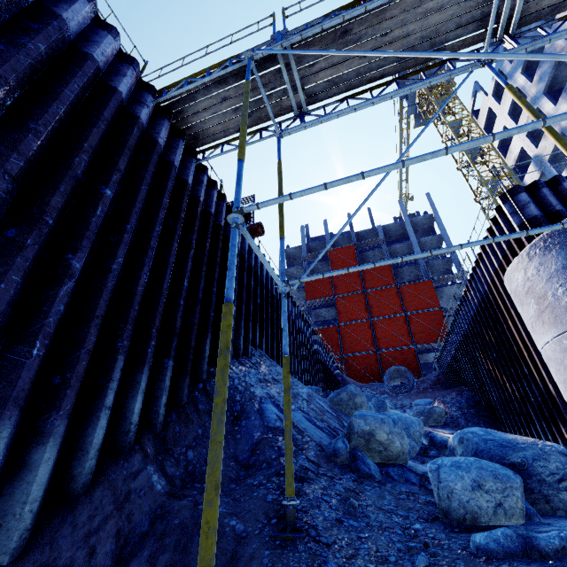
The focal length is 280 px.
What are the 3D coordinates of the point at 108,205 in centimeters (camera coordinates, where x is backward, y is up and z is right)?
(-417, 115, -257)

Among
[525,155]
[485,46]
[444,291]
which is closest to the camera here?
[485,46]

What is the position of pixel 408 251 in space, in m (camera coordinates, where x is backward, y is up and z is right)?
(-42.31, 4.83, 18.71)

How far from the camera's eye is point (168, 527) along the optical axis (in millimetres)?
2893

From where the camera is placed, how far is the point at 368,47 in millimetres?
5465

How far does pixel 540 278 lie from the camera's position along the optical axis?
15.4 ft

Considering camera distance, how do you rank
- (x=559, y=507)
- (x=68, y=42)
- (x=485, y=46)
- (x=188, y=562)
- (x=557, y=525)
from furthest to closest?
(x=485, y=46), (x=68, y=42), (x=559, y=507), (x=557, y=525), (x=188, y=562)

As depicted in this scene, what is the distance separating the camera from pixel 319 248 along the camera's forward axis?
4753 centimetres

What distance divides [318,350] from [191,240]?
12601mm

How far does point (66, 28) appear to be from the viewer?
407 cm

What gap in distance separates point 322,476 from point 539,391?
8.89 m

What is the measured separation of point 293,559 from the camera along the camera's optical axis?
2.37 meters

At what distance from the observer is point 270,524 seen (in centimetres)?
281

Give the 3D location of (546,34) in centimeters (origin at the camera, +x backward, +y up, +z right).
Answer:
(-502, 440, 465)

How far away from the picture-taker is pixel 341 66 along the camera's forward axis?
18.7 ft

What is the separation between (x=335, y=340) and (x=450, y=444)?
26980 mm

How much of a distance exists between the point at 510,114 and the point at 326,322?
32.1m

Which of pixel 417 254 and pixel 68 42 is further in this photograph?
pixel 68 42

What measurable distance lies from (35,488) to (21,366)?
3.77ft

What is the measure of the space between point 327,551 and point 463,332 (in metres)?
15.3

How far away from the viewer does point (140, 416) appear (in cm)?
411

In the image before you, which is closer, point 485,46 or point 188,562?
point 188,562

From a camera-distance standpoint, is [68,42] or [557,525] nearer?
[557,525]
